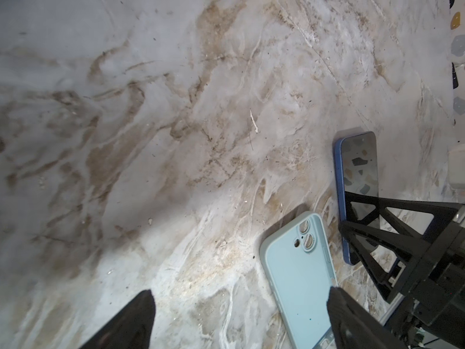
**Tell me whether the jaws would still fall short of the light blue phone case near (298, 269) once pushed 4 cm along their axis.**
Yes

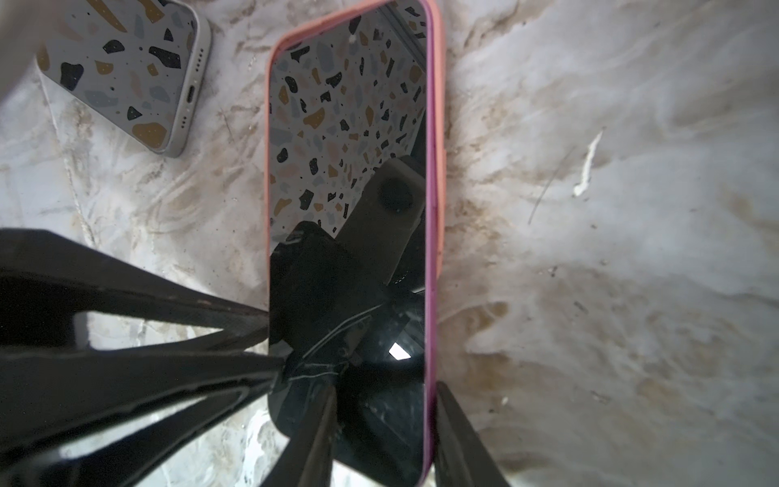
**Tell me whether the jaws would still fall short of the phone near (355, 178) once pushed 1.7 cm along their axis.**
Yes

